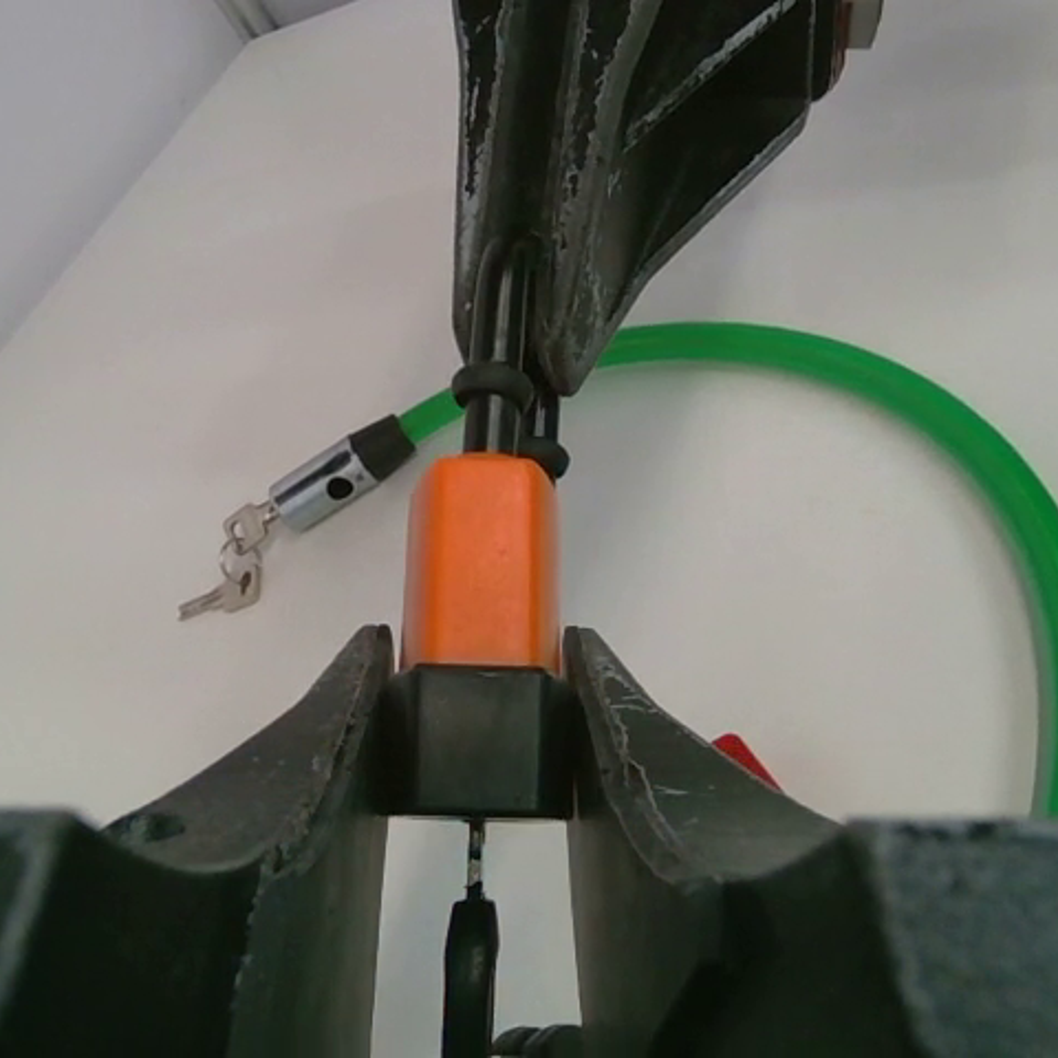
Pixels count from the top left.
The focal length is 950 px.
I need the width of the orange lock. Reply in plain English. 1.7 cm or so.
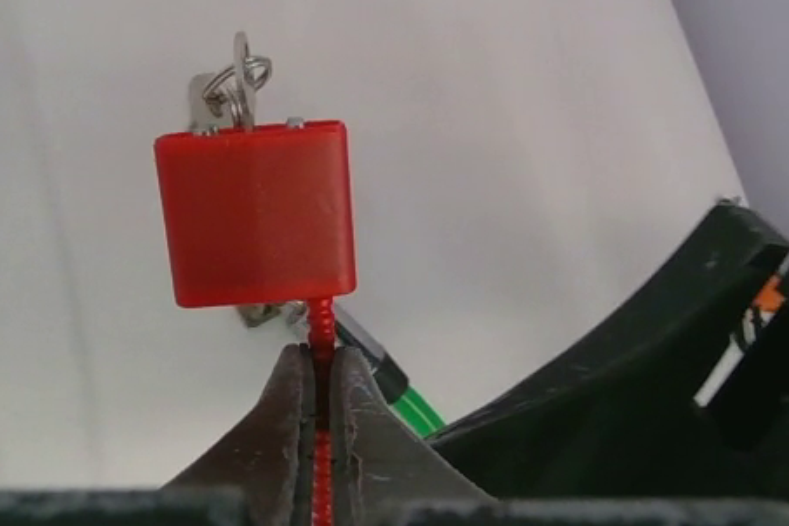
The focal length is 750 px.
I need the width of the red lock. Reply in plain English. 3.2 cm or so.
